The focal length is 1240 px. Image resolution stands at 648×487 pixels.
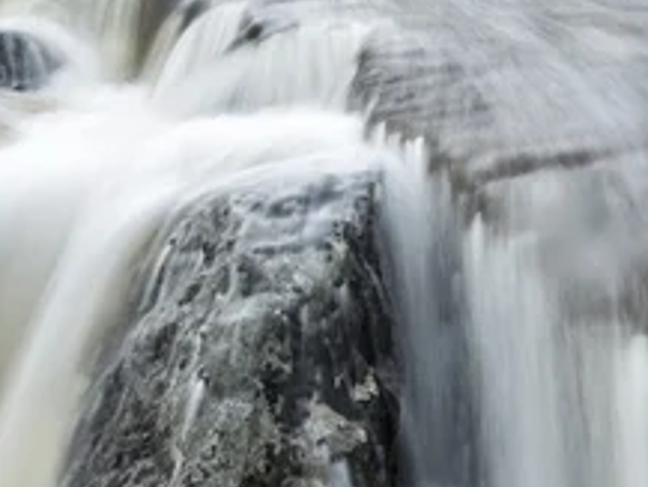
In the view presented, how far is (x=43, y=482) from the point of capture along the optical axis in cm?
246

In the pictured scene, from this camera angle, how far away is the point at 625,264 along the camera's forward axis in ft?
7.77

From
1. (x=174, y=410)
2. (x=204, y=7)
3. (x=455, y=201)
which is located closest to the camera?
(x=174, y=410)

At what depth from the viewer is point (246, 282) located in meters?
2.30

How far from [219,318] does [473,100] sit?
123 cm

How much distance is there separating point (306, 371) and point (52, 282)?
1.00 meters

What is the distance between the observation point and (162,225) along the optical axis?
275 cm

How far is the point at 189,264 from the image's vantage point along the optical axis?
8.23 feet

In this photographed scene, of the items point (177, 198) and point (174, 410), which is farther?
point (177, 198)

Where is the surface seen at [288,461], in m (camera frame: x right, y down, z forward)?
(-0.06, 0.37, 2.09)

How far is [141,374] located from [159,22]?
10.5ft

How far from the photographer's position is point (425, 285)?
8.34 feet

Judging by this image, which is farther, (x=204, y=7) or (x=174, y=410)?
(x=204, y=7)

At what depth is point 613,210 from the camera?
101 inches

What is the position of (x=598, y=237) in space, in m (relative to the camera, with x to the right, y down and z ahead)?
(0.53, -0.01, 2.46)

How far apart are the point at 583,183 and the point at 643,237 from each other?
287mm

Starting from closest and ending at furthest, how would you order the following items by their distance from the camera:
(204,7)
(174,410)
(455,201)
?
1. (174,410)
2. (455,201)
3. (204,7)

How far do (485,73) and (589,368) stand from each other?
1443mm

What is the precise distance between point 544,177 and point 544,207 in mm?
150

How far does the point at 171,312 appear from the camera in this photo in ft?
7.94

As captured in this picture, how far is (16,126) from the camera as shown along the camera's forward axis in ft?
13.8

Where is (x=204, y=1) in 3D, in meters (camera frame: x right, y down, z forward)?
(-0.48, -0.97, 5.01)
